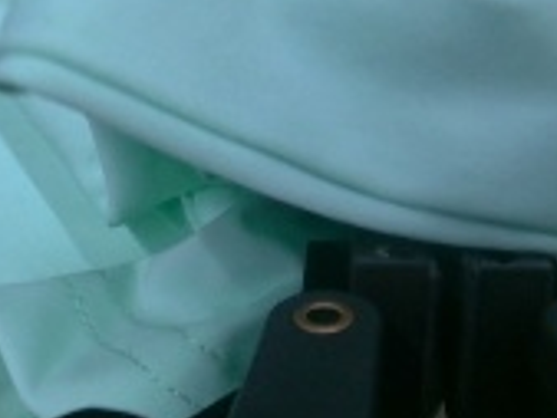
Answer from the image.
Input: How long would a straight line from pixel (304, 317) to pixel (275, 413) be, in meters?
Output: 0.014
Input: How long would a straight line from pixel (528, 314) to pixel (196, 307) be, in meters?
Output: 0.062
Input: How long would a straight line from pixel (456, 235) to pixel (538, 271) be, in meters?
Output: 0.012
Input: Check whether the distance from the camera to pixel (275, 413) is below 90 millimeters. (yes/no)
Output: yes
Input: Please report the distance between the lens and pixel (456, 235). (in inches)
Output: 3.2
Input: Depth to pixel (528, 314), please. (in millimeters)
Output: 74
